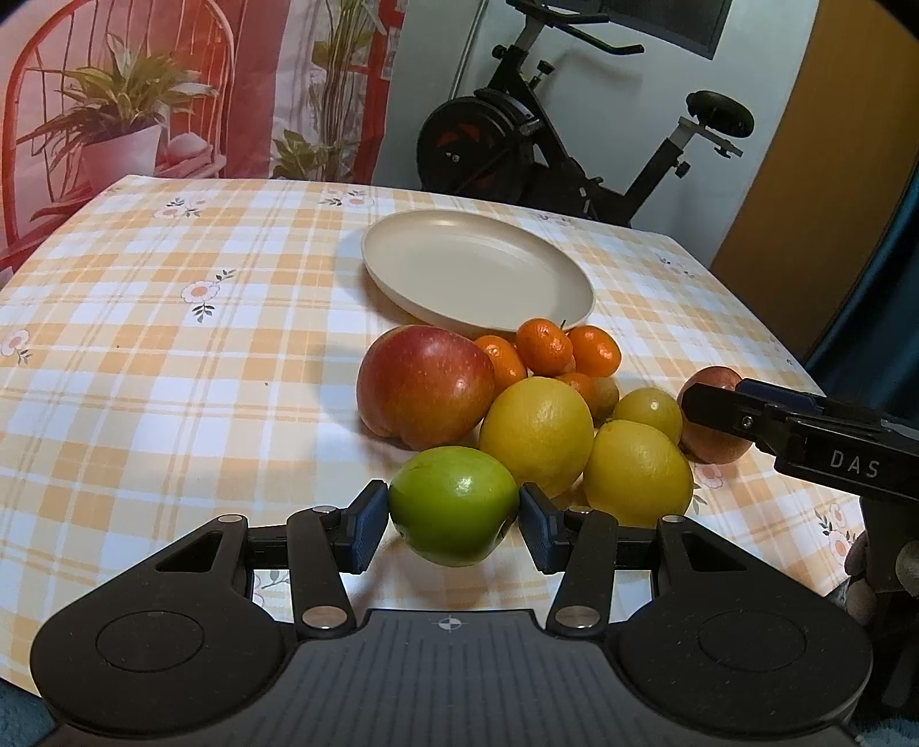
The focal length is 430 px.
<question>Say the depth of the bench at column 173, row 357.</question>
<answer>23.0 centimeters</answer>
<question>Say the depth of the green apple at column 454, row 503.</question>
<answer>12.9 centimeters</answer>
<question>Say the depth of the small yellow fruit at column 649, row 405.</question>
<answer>22.9 centimeters</answer>
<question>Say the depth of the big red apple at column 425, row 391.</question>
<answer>19.1 centimeters</answer>
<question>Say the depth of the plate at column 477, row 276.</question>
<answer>36.0 centimeters</answer>
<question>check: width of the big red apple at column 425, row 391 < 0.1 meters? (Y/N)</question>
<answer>Y</answer>
